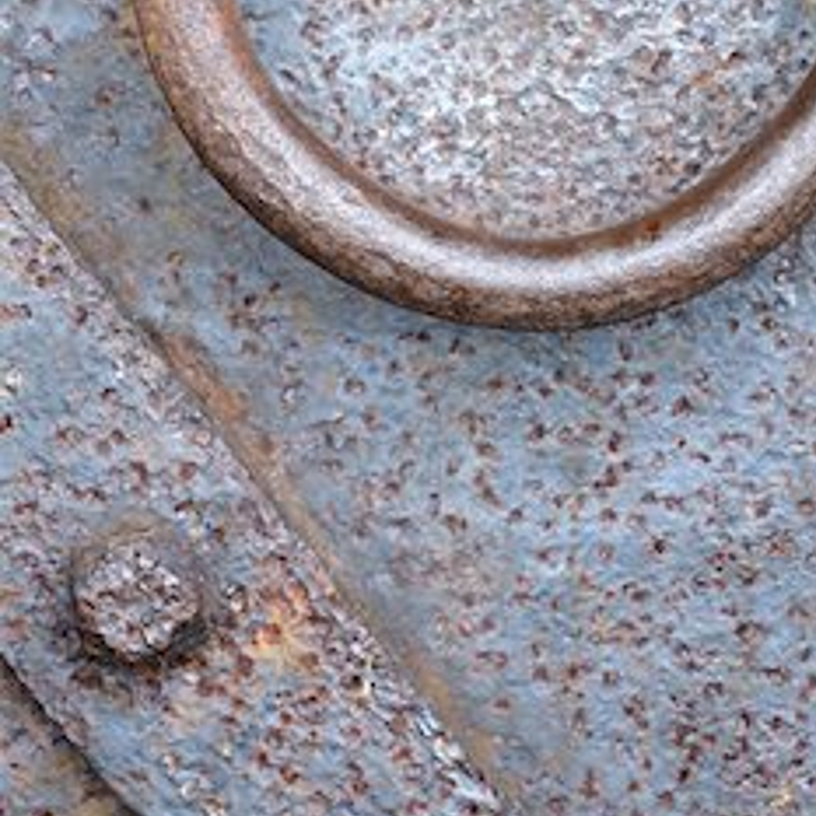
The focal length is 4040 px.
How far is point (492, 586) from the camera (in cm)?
63.9
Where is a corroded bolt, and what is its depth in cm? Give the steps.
Position in the image: (138, 593)
Endpoints: (131, 523), (145, 663)
Size in pixels = sqrt((145 - 131)**2 + (663 - 523)**2) = 141 px
True size ~ 2.2 cm
Depth = focal length * true size / size in pixels = 4040 * 2.2 / 141 = 63.0 cm
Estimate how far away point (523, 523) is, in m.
0.638
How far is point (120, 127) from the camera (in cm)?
63.4
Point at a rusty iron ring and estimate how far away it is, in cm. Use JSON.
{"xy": [344, 190], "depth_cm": 59.1}
